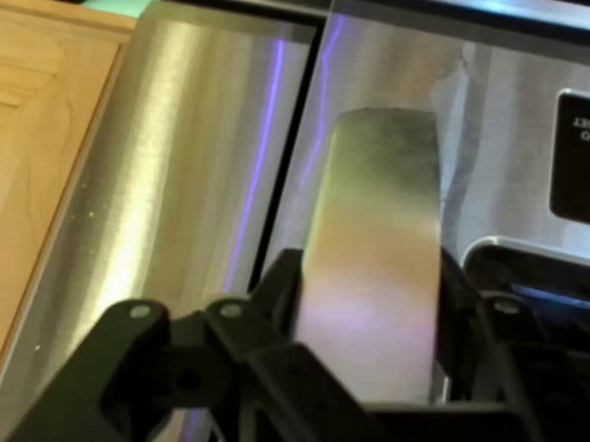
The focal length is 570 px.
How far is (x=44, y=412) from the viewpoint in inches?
3.47

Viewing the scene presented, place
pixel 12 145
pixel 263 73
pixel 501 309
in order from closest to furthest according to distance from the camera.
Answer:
1. pixel 501 309
2. pixel 263 73
3. pixel 12 145

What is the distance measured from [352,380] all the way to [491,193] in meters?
0.110

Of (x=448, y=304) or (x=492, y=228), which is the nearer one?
(x=448, y=304)

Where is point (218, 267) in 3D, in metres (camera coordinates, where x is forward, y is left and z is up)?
(0.207, 0.028, -0.017)

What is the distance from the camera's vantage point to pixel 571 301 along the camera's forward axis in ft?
0.698

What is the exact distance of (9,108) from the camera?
31.6 centimetres

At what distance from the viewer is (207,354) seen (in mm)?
115

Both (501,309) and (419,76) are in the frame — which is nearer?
(501,309)

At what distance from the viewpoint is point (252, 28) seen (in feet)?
0.831

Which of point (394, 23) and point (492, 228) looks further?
point (394, 23)

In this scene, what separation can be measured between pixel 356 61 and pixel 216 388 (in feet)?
0.551

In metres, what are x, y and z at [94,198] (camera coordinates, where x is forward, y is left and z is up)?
(0.218, 0.078, 0.009)

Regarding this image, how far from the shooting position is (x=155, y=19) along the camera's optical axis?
25.3cm

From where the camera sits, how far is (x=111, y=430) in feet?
0.286

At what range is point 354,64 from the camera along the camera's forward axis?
0.243 meters

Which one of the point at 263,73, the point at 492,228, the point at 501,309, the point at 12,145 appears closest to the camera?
the point at 501,309

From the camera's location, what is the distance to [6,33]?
0.326m

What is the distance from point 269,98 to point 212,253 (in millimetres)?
71

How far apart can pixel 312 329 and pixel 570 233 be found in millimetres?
118

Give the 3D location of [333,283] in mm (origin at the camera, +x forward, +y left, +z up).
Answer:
(155, -10, -17)

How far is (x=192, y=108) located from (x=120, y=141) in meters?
0.032
